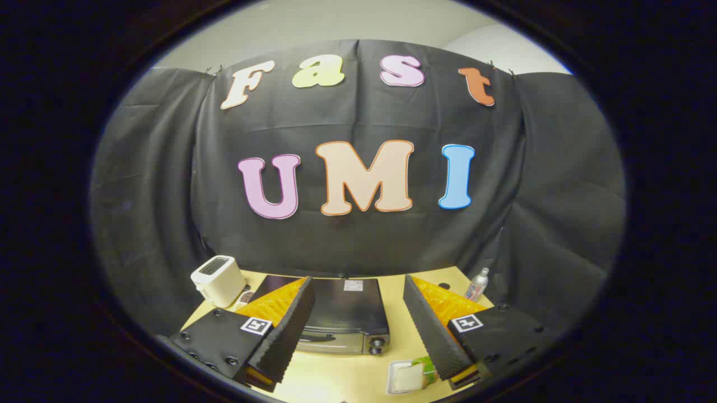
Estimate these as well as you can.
range to the white pop-up toaster seen at (217,280) (inches): 17
the small spray bottle seen at (477,284) vs the point at (297,240) closest: small spray bottle seen at (477,284)
3D distance between the toaster oven seen at (344,319) and the small spray bottle seen at (477,284) (inches): 18
depth to the point at (269,296) (inches): 4
the point at (242,310) distance from lens (inches): 3
the point at (274,129) z-depth (inches): 24
the toaster oven seen at (344,319) distance from lens (inches): 13
